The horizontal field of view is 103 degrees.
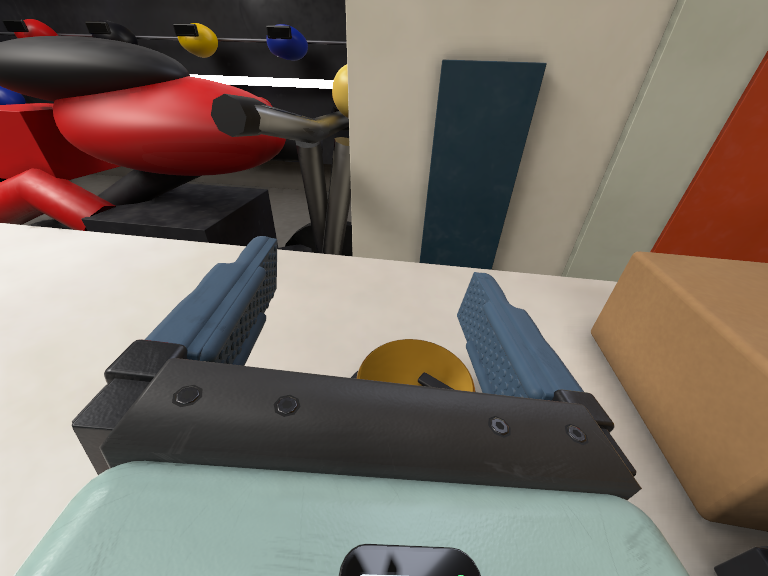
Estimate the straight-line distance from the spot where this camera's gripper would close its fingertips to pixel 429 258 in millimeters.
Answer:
715

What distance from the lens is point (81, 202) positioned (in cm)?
100.9

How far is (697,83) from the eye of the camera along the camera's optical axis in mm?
580

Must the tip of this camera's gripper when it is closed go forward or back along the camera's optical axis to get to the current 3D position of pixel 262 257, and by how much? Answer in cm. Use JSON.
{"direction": "back", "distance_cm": 3.1}

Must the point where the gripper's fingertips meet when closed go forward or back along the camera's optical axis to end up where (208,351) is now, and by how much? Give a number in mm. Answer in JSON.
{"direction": "back", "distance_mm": 74}

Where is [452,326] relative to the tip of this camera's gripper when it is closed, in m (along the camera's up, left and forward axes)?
(-0.054, -0.094, 0.244)

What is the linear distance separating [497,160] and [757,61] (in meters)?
0.457

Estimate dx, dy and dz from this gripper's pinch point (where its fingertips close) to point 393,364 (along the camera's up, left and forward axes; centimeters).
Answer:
(-7.1, -1.3, 11.6)

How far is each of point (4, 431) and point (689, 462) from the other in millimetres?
567

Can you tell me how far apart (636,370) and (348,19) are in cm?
76.6

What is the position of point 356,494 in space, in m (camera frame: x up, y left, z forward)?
(-0.032, 0.004, 0.047)

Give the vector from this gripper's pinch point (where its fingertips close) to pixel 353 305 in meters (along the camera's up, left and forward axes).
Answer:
(-0.028, 0.038, 0.274)

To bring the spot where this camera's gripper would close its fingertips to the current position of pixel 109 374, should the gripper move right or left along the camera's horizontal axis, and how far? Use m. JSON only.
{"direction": "left", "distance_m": 0.055}

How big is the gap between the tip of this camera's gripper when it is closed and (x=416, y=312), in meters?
0.273

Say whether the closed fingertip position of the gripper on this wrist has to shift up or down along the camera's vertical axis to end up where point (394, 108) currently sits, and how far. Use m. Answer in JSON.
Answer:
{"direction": "up", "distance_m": 0.401}

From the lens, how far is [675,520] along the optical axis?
0.225 metres

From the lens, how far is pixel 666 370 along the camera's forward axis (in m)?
0.269

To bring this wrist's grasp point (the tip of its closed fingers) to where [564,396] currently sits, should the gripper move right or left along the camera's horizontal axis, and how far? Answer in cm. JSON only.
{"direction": "right", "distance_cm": 5.6}

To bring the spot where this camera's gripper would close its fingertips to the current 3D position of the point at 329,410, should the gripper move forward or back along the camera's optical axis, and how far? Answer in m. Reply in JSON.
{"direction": "back", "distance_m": 0.095}

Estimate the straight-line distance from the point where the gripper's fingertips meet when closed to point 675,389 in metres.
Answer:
0.285
